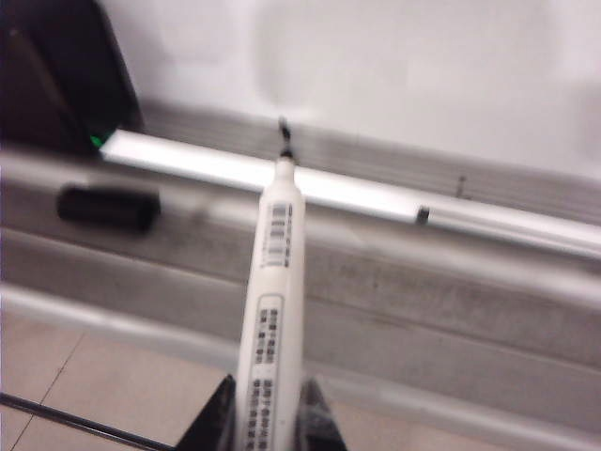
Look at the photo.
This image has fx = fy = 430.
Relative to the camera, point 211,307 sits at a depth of 14.4 cm.
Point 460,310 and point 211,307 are 8.5 cm apart.
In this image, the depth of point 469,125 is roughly 13.0 cm.
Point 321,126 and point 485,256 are 7.7 cm apart.
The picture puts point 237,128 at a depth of 15.2 cm.
